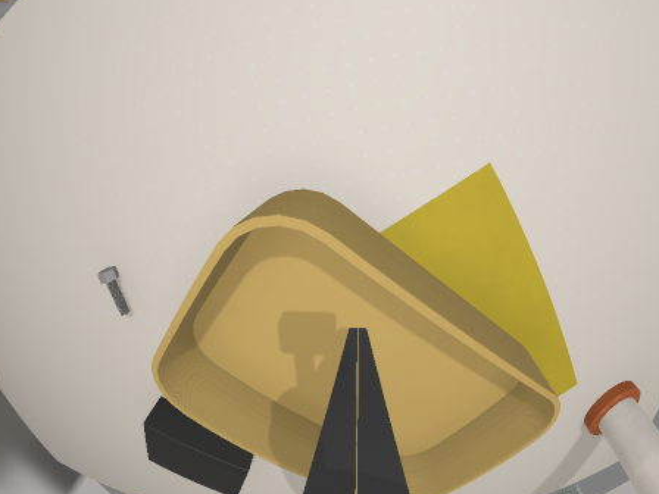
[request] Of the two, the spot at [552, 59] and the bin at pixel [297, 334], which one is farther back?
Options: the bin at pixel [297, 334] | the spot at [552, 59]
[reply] the bin at pixel [297, 334]
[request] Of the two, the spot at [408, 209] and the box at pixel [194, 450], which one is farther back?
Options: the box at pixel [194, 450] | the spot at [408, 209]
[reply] the box at pixel [194, 450]
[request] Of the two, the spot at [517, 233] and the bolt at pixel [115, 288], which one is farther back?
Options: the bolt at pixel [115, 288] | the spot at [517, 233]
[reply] the bolt at pixel [115, 288]
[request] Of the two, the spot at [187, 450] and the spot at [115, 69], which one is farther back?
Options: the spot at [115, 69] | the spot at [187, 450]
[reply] the spot at [187, 450]
